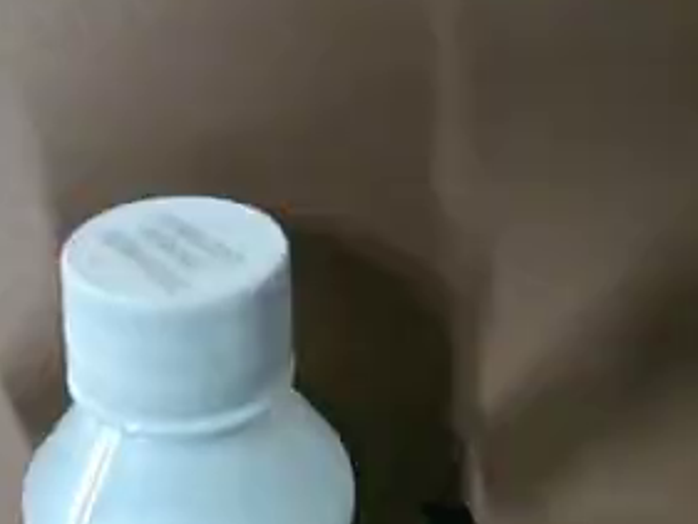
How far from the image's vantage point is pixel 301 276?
0.14m

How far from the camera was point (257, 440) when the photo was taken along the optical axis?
0.12 metres

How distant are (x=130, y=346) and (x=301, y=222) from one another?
0.123ft

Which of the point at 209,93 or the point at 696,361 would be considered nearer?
the point at 209,93

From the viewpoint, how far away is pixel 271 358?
0.12 meters

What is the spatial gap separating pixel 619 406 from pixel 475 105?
5.4 centimetres

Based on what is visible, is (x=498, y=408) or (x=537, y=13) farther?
(x=498, y=408)

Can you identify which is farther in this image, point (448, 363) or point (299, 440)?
point (448, 363)

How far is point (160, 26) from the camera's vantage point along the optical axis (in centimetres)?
12.5

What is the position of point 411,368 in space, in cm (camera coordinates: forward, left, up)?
(15.1, -0.9, -1.6)

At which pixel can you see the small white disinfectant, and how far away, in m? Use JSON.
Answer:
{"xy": [185, 435], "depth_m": 0.115}

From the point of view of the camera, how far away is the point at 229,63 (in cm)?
12.8

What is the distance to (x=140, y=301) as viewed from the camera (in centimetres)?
10.9

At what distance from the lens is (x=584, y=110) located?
13.1 cm

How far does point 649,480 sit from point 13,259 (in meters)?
0.10

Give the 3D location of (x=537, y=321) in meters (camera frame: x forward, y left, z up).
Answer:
(0.147, -0.027, -0.008)

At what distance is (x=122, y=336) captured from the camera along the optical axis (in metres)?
0.11

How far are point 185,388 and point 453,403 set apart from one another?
5.5 centimetres
